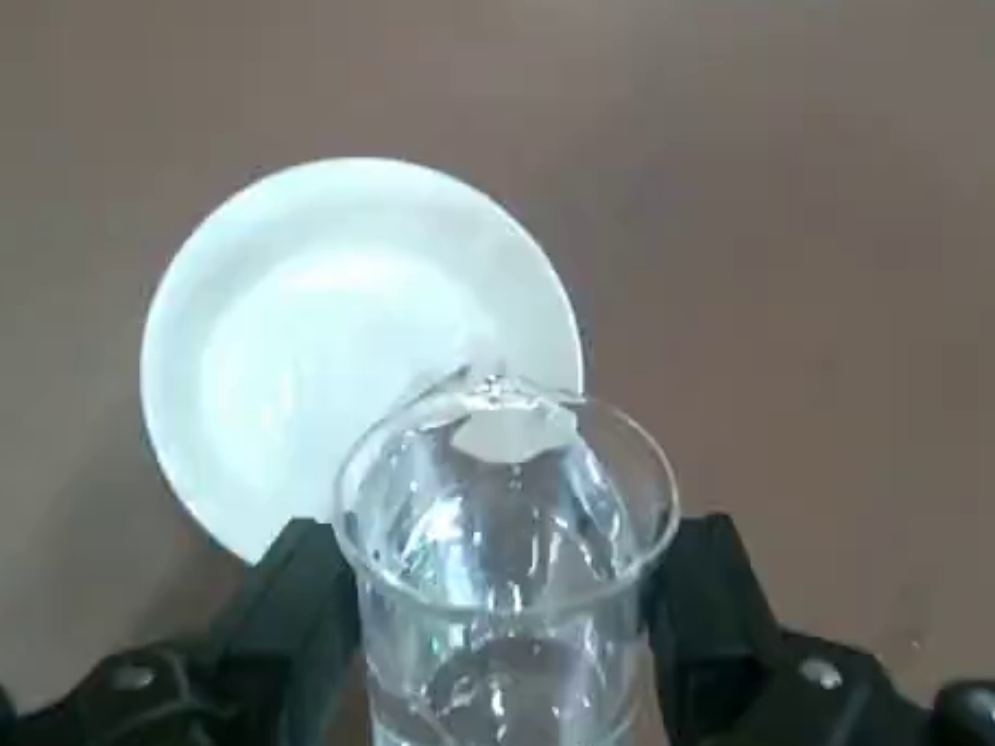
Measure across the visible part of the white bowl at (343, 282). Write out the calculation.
True size ≈ 11.4 cm
Edge pixels: (149, 428), (521, 231)
Apparent size = √((521 - 149)² + (428 - 231)²) = 421 px
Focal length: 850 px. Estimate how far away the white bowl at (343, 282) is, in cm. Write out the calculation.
Depth = focal length × true size / apparent size = 850 × 11.4 / 421 = 23.0 cm
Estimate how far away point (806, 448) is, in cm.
32.9
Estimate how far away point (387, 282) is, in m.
0.250
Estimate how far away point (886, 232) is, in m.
0.380
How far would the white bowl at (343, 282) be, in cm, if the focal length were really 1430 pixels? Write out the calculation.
Depth = focal length × true size / apparent size = 1430 × 11.4 / 421 = 38.7 cm
